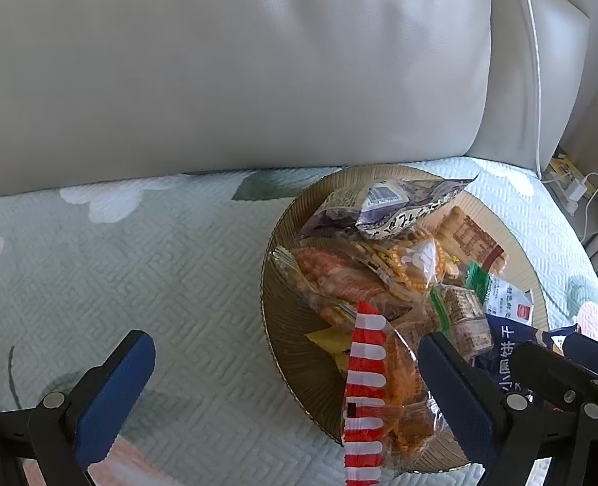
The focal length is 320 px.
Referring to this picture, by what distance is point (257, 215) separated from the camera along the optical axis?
32.6 cm

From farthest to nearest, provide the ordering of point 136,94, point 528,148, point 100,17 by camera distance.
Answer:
1. point 528,148
2. point 136,94
3. point 100,17

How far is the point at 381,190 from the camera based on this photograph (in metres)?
0.277

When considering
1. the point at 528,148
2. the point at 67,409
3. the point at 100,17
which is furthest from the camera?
the point at 528,148

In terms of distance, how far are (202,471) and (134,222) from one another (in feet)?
0.796

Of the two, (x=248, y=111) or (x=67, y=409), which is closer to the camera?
(x=67, y=409)

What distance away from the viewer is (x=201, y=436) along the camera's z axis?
0.205 meters

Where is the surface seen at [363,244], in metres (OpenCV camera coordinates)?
(0.060, 0.001, 0.293)

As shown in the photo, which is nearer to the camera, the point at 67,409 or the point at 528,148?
the point at 67,409

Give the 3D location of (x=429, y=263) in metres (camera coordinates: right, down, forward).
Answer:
(0.126, 0.020, 0.290)

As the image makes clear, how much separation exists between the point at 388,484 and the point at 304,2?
1.583ft

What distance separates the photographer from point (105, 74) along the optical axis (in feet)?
0.739

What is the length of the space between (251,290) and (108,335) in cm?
13.6

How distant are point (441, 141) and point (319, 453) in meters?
0.489

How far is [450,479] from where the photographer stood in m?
0.234

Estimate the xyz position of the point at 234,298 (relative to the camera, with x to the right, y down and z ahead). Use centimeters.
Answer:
(-5.6, 4.9, 27.3)

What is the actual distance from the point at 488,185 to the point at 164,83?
564mm

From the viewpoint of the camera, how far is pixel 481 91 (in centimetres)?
45.3

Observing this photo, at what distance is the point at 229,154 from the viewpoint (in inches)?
13.74

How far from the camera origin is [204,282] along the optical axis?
0.275 metres

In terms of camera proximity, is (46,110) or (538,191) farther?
(538,191)

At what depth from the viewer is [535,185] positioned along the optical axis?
57.3 cm

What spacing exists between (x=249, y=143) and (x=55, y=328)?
288 mm
